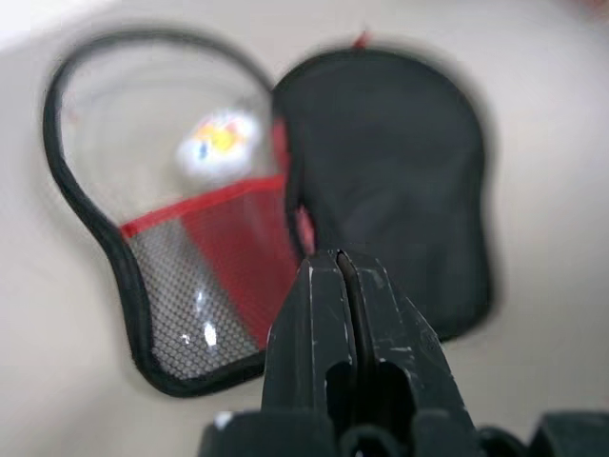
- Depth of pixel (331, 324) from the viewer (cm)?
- about 6.4 cm
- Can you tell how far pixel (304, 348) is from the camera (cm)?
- about 6.1 cm
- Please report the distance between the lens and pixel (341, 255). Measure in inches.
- about 3.3 in
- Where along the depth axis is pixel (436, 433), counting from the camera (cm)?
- about 5.4 cm
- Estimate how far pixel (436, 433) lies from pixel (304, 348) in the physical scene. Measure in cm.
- about 2.3 cm
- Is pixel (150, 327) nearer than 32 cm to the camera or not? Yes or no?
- yes
